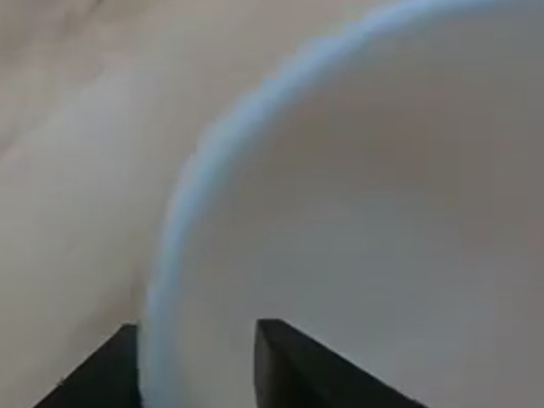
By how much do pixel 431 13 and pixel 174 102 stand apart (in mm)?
67

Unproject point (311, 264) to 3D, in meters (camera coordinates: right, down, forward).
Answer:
(0.008, 0.014, 0.161)

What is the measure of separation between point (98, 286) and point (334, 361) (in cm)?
8.8

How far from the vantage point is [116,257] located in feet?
0.54

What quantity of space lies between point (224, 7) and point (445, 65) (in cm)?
6.2

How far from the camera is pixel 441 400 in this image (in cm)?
17.0

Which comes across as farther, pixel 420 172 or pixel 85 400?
pixel 420 172

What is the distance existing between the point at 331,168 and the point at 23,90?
3.05 inches

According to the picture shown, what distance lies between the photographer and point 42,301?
15.9 cm

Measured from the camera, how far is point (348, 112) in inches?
5.74

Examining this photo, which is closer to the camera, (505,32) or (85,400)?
(85,400)

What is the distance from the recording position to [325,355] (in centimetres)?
9.2

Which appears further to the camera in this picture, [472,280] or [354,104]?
[472,280]

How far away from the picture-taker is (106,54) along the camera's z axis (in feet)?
0.55

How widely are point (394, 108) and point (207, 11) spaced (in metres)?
0.06

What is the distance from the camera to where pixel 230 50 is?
6.85 inches

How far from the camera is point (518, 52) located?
13.8 centimetres

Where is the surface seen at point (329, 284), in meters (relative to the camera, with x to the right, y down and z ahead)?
(0.013, 0.019, 0.163)

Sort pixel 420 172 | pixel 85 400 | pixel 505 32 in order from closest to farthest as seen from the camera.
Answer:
pixel 85 400 → pixel 505 32 → pixel 420 172

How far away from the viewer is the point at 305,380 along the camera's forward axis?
0.275 feet

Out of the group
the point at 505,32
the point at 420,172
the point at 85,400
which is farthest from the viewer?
the point at 420,172

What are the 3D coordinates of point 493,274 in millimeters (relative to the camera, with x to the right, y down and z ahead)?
(50, 17, 167)
